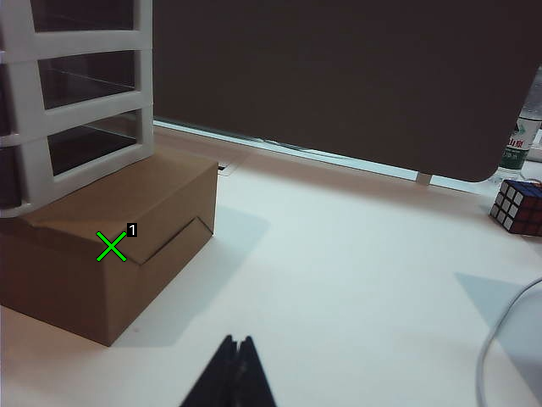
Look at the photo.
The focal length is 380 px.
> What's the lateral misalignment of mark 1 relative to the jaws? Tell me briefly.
Close to 10.4 cm to the left.
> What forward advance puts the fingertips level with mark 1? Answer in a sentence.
Mark 1 is 14.0 cm ahead.
